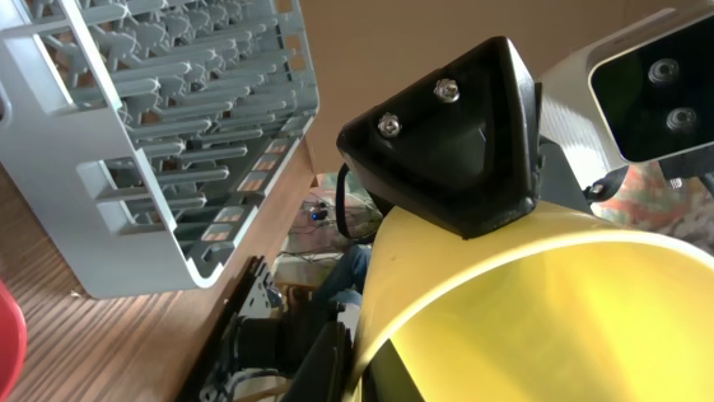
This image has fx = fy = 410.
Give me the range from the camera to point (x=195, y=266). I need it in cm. Approximately 35.2 cm
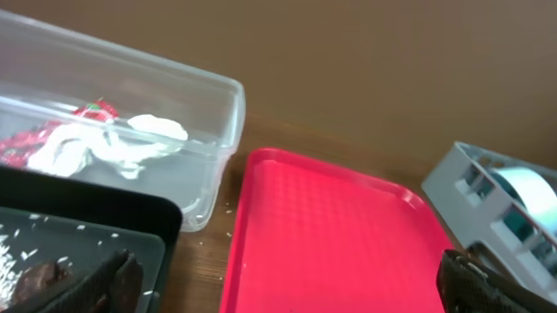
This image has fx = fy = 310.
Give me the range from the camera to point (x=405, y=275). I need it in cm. Approximately 36.2 cm
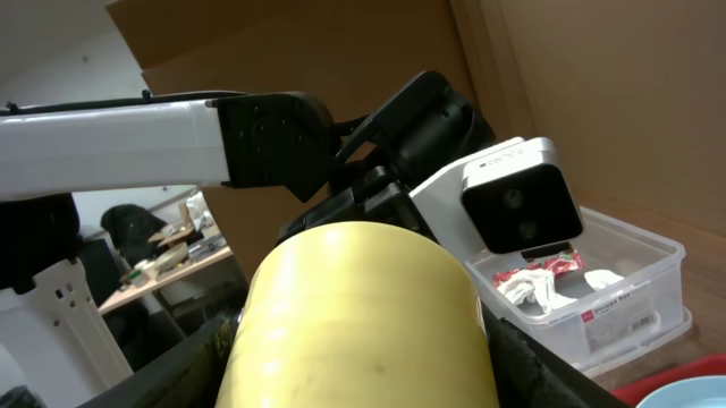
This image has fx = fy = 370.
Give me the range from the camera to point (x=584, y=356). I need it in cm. Approximately 39.0 cm
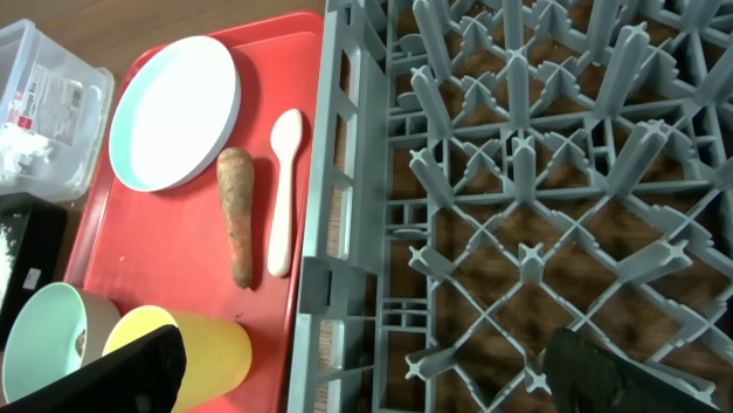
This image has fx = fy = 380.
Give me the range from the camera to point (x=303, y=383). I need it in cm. Approximately 18.5 cm
